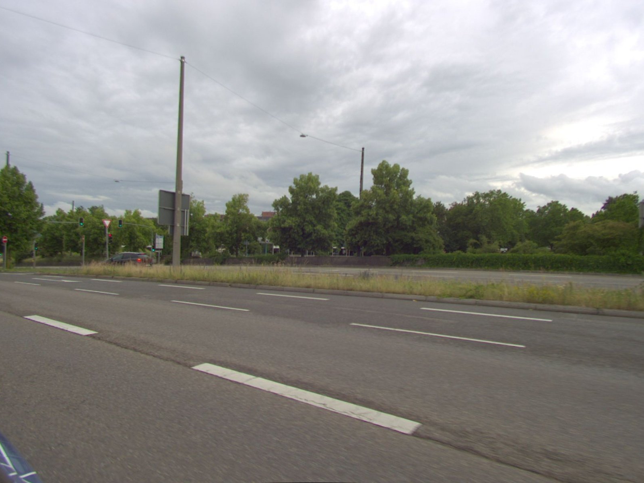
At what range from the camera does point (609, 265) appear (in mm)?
27090

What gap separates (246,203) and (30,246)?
22.5 m

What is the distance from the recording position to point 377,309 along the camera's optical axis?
424 inches

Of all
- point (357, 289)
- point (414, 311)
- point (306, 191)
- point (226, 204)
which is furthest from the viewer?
point (226, 204)

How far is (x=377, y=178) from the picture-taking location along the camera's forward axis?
3701cm

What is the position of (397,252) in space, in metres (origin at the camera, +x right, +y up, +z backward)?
(7.40, -1.00, -39.83)

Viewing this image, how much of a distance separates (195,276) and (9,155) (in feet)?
117

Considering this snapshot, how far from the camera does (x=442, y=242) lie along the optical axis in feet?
117

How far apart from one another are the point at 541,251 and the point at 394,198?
40.3 ft

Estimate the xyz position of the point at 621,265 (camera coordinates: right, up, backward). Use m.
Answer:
(19.53, -1.52, -26.62)

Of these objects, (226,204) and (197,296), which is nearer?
(197,296)

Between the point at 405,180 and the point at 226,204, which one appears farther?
the point at 226,204

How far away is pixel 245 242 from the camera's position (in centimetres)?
4824

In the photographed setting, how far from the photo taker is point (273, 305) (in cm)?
1104

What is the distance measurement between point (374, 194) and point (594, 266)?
17.1 meters

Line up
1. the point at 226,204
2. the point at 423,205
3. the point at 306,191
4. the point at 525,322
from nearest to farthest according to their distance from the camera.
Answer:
the point at 525,322, the point at 423,205, the point at 306,191, the point at 226,204

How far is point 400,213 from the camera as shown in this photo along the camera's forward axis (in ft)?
119

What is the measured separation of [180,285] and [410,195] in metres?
23.1

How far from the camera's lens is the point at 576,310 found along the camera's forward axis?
35.1 ft

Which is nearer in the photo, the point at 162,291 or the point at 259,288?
the point at 162,291

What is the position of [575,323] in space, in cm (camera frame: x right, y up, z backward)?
(557, -175, -896)

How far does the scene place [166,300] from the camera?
1174cm

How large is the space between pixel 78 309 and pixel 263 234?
4042 cm
